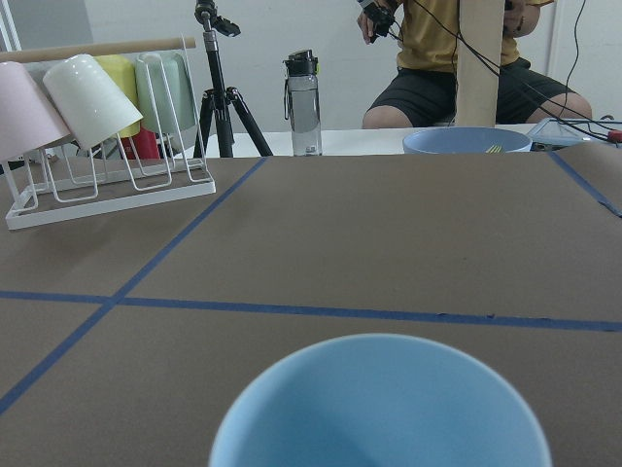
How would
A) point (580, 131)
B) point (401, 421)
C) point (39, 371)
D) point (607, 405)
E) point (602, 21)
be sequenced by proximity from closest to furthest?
point (401, 421) < point (607, 405) < point (39, 371) < point (580, 131) < point (602, 21)

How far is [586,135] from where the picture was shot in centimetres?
94.8

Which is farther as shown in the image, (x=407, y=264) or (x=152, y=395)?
(x=407, y=264)

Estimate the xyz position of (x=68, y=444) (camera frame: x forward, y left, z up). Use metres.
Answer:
(0.220, 0.119, -0.102)

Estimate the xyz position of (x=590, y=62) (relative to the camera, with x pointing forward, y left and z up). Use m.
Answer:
(2.172, -1.347, 0.837)

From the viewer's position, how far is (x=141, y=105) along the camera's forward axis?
544mm

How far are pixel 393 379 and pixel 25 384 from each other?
23.1 cm

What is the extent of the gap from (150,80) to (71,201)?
17.0 cm

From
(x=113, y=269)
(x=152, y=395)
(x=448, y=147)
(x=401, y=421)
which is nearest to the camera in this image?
(x=401, y=421)

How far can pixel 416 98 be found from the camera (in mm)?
1397

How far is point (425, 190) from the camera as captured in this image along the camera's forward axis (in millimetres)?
511

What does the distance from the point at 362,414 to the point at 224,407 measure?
0.376 ft

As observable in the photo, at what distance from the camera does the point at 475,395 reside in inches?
5.02

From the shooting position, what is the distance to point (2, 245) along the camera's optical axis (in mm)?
452

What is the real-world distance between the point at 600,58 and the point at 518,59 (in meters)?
0.962

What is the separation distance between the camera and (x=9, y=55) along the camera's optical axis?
47.8cm

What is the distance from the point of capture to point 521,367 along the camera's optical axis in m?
0.246

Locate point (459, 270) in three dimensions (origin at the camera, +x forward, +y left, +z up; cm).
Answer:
(34.3, -11.2, -2.6)

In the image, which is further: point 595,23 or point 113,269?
point 595,23

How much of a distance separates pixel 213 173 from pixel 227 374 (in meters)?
0.416

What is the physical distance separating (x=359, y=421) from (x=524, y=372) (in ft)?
0.457

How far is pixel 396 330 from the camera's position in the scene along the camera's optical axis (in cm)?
28.3

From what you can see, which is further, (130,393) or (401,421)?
(130,393)
